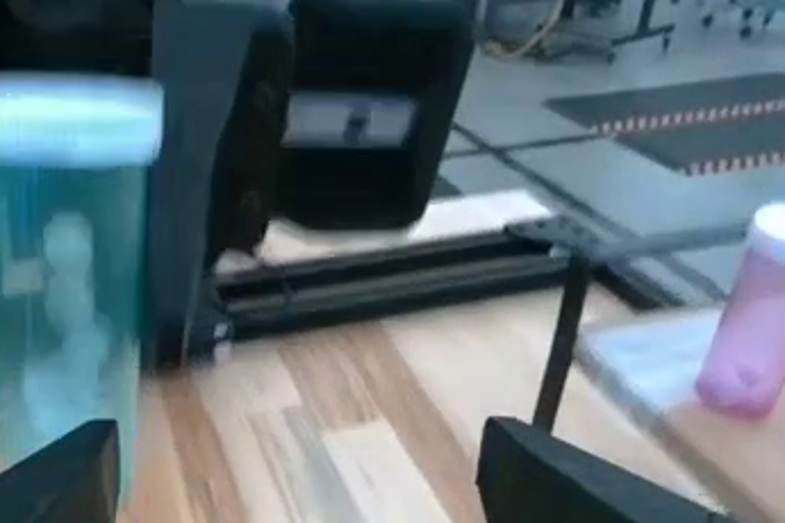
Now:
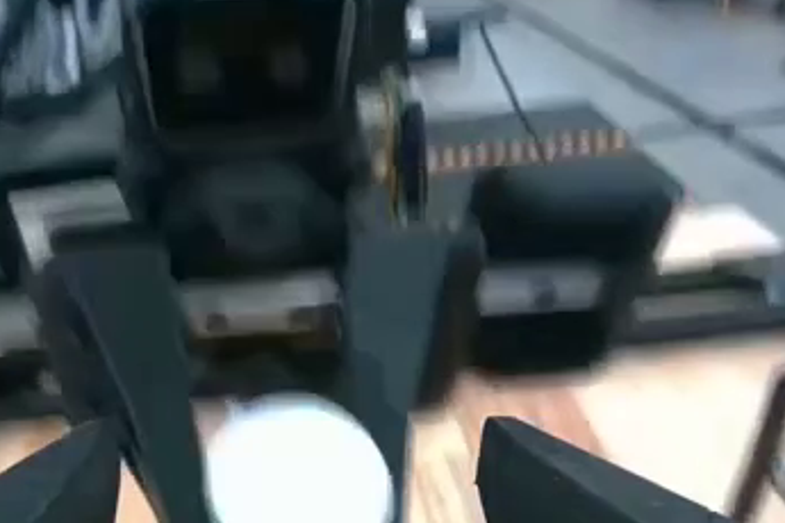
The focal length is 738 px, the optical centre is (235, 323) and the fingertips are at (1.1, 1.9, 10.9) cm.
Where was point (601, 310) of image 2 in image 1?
[411, 150]
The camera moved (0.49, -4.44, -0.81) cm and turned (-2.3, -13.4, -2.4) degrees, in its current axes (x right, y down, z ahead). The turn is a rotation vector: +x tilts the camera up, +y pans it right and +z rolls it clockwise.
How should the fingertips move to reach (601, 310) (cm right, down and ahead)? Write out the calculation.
Same point in image 1: (411, 150)
Lens distortion: small
With the camera's turn undone = (411, 150) rotated by (2.3, 13.4, 2.4) degrees = (620, 113)
Disparity in y = 113 − 310 = -197 px
Pixels from centre = 113 − 323 = -210 px
Depth = (focal length × move down − pixels from centre × move ahead) ÷ disparity = (738 × (-4.44) − (-210) × (-0.81)) ÷ (-197) = (-3276.72 − 170.1) ÷ (-197) = -3446.82 ÷ (-197) = 17.5 cm
Right of the camera = (x − centre x) × depth ÷ focal length = (601 − 235) × 17.5 ÷ 738 = 8.7 cm
Down from the camera = (y − centre y) × depth ÷ focal length = (310 − 323) × 17.5 ÷ 738 = -0.3 cm
From the fingertips = (right, down, depth) − fingertips = (8.7, -0.3, 17.5) − (1.1, 1.9, 10.9) = (7.6, -2.2, 6.6) cm
Would the fingertips close on that exact spot? no
